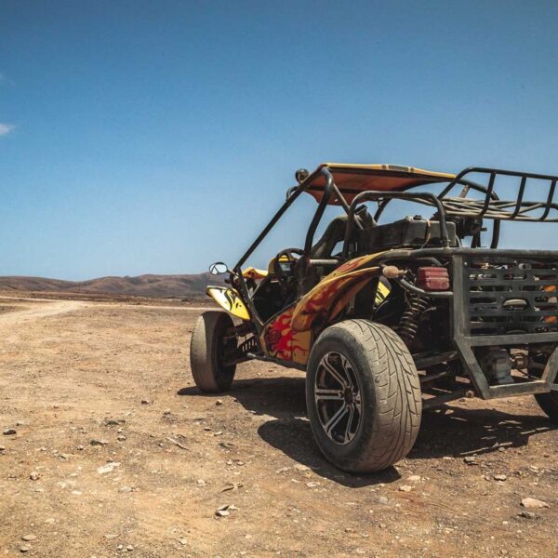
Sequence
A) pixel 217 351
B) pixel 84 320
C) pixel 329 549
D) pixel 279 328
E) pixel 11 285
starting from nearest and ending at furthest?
pixel 329 549, pixel 279 328, pixel 217 351, pixel 84 320, pixel 11 285

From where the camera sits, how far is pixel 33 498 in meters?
3.12

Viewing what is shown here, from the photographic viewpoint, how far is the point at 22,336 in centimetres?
1077

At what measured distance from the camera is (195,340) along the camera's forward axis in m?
6.31

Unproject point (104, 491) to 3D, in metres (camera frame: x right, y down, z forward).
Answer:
(-0.96, 1.17, 3.26)

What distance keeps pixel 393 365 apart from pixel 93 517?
1800 mm

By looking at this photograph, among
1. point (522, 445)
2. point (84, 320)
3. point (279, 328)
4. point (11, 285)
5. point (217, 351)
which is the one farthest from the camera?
point (11, 285)

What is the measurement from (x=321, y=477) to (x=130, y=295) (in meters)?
33.5

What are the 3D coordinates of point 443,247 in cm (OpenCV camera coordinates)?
(106, -20, 384)

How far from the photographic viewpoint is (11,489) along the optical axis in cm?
323

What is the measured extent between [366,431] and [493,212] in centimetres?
213

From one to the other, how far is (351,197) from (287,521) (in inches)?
154

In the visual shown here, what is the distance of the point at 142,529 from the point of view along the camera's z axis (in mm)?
2762

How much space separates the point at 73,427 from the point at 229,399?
6.04 feet

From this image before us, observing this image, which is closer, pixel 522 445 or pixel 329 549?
pixel 329 549

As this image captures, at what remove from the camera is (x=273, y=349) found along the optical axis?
541cm

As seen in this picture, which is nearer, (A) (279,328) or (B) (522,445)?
(B) (522,445)

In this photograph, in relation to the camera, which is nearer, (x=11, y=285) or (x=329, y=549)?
(x=329, y=549)

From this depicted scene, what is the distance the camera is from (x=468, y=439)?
14.5 feet

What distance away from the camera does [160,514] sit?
296 cm

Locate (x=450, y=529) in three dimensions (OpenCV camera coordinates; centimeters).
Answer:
(82, 120, 283)

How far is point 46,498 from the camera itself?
122 inches

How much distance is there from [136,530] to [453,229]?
3.09 m
